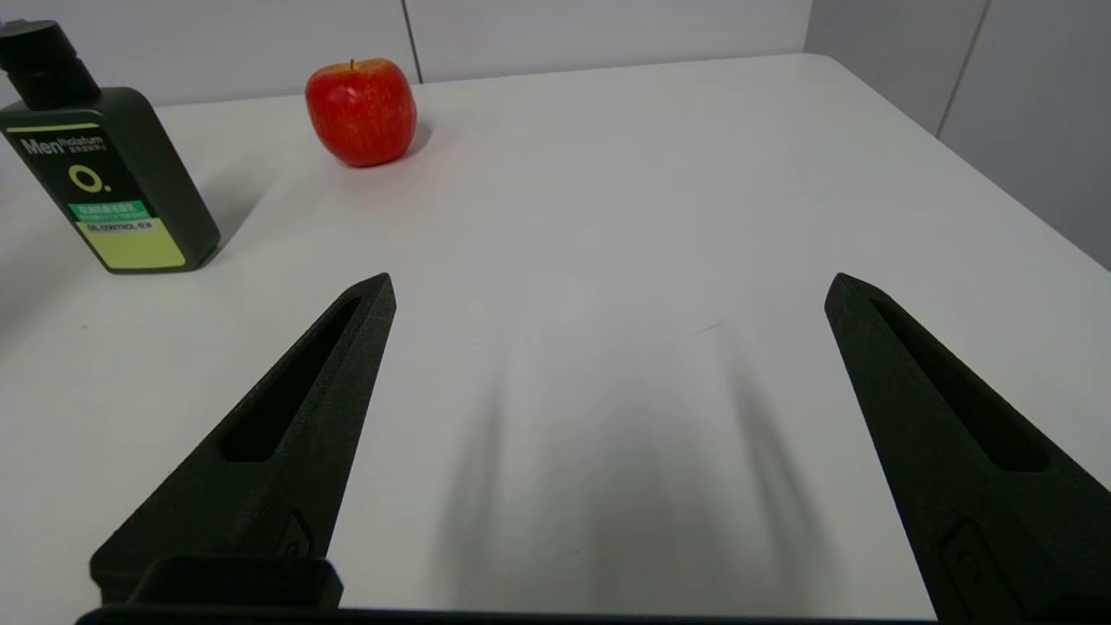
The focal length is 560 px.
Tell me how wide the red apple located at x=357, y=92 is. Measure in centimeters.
I'd say 8 centimeters.
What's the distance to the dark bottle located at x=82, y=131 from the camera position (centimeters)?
28 centimeters, roughly.
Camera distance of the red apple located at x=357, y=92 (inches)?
16 inches, roughly.
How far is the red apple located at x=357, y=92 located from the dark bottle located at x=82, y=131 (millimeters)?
Around 171 millimeters.
